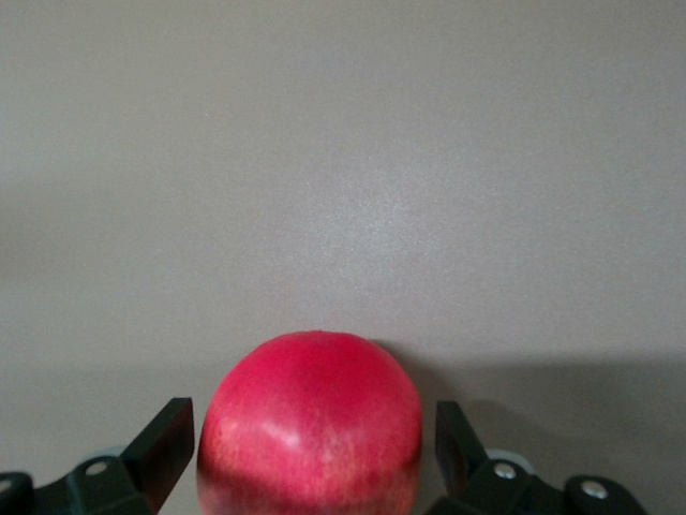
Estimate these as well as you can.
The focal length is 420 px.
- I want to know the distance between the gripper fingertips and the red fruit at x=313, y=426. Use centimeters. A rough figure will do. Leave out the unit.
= 5
